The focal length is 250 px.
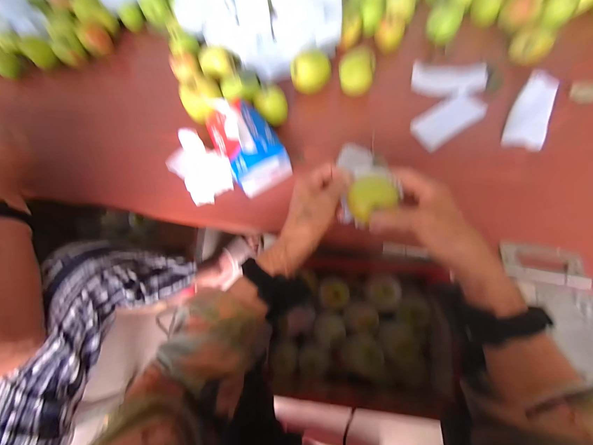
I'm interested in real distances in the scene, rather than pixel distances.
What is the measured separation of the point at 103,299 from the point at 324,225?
35.7cm

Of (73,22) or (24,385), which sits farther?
(73,22)

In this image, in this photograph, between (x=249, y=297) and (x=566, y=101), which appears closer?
(x=249, y=297)

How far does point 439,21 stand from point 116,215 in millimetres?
900

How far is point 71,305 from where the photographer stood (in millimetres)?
341

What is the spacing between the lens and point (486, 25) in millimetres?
509

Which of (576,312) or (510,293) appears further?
(576,312)

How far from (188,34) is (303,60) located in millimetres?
276

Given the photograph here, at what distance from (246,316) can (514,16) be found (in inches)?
28.39

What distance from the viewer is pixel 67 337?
0.346 meters

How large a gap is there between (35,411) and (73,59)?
2.312 ft

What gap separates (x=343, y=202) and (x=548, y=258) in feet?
0.984

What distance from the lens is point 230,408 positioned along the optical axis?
267 millimetres

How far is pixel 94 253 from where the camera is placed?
0.362 metres

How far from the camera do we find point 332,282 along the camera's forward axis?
1.881 feet

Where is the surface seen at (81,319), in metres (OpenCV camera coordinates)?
(-0.307, 0.139, 0.355)

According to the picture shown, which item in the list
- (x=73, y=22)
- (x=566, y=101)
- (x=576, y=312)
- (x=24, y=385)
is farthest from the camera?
(x=73, y=22)

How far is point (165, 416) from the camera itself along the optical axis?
0.214 meters

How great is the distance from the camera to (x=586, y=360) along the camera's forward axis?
0.526 metres

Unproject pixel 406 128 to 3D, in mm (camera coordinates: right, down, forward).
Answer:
(190, -163, 432)

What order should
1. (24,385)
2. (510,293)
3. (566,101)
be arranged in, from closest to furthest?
1. (510,293)
2. (24,385)
3. (566,101)

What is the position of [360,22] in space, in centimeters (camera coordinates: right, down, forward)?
(12.9, -40.1, 50.0)

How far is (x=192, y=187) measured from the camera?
0.416 m
